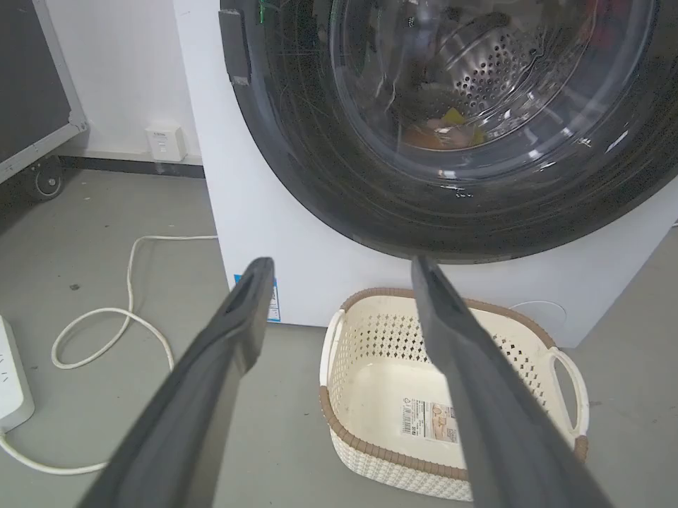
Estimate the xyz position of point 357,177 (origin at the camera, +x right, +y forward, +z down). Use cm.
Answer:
(2.1, 39.8, -8.8)

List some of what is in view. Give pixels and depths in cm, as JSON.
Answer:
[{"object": "washing machine door", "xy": [320, 191], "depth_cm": 40.3}]

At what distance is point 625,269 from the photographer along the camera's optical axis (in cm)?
47.4

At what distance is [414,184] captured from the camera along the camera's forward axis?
1.354 feet

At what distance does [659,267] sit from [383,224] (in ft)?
2.783

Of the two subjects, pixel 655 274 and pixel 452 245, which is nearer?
pixel 452 245

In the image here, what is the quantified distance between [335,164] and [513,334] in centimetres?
36.2

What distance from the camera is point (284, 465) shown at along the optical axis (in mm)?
481

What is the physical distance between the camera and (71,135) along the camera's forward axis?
96.1cm

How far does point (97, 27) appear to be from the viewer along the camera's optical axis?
83.5cm

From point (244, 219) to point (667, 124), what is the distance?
48.8cm

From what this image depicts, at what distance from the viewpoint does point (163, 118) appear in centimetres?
98.1

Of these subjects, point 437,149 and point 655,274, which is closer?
point 437,149

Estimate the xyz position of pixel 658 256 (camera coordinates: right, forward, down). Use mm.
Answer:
(828, 848, 7)

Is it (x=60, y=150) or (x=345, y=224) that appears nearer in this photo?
(x=345, y=224)

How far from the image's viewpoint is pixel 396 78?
384mm

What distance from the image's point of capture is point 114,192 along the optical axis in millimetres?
1013

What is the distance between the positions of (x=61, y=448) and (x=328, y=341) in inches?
16.71
